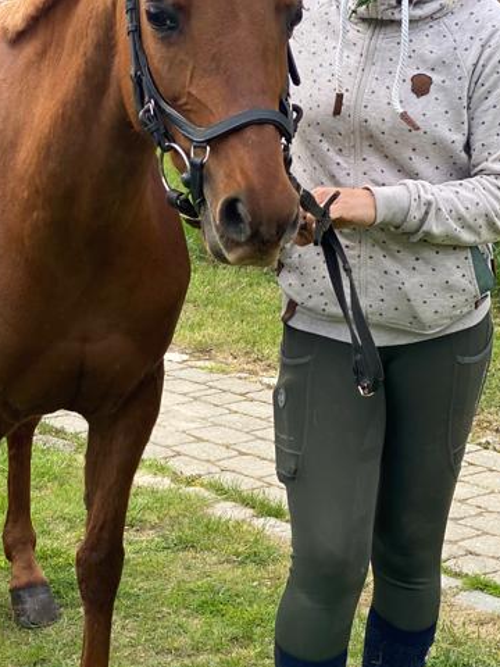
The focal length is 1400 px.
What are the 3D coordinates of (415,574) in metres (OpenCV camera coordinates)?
(0.36, 0.52, 3.02)

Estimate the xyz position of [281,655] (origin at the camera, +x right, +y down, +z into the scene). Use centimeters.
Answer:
(7, 68, 299)

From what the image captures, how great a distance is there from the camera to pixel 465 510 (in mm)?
5009

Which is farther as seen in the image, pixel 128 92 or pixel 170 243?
pixel 170 243

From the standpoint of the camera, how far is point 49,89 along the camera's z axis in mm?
2984

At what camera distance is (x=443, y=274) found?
9.12 ft

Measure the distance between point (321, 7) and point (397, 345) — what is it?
703 millimetres

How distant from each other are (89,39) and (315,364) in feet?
2.63

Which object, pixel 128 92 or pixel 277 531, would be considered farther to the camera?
pixel 277 531

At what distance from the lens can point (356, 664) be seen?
3.94m

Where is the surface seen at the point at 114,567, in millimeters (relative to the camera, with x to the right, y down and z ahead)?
(-335, 578, 3463)

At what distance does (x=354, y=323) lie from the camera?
2.69 metres

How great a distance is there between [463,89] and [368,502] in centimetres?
84

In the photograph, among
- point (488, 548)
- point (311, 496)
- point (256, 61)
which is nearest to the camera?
point (256, 61)

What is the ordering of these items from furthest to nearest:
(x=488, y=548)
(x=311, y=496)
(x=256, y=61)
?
(x=488, y=548)
(x=311, y=496)
(x=256, y=61)

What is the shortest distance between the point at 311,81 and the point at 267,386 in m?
3.77

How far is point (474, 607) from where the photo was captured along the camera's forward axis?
13.9ft

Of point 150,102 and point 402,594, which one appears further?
point 402,594

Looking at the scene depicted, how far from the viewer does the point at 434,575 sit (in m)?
3.05

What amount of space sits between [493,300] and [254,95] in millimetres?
5586

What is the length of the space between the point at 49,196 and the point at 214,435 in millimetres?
2963

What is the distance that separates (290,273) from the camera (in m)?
2.87

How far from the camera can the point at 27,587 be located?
14.0 feet
